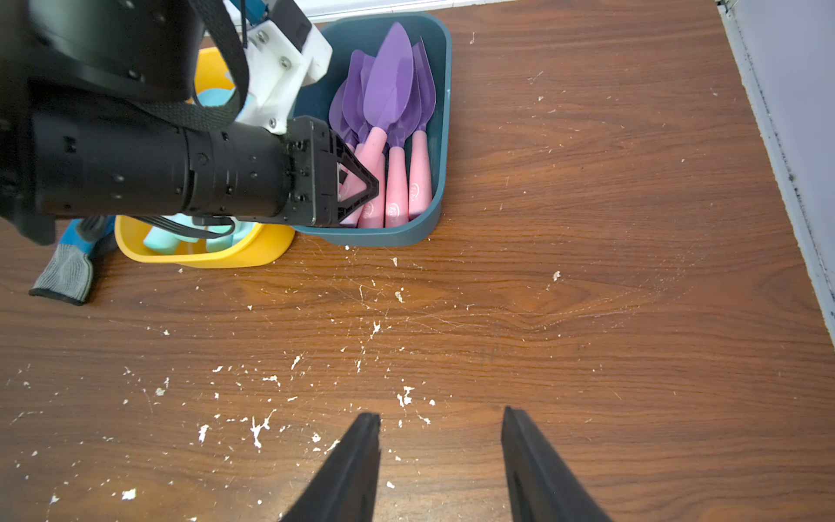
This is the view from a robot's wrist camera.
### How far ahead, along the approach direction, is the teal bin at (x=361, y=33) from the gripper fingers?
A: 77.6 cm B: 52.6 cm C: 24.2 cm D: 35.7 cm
D

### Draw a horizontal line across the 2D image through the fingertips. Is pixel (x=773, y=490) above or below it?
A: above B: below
B

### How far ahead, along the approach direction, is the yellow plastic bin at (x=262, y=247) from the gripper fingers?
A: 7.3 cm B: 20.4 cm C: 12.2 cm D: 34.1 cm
B

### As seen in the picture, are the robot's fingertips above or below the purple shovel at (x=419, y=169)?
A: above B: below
B

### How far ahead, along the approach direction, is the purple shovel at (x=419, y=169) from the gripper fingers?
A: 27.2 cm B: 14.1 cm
A

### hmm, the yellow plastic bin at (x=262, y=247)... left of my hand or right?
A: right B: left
B

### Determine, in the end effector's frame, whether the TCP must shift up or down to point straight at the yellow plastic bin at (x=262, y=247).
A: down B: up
A

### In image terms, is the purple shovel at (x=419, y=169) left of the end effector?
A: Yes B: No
A

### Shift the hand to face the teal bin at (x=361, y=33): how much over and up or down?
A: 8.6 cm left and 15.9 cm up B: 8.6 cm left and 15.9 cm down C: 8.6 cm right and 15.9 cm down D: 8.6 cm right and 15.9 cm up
A

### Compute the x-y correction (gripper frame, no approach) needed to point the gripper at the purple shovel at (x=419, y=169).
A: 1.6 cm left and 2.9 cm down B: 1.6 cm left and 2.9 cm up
B

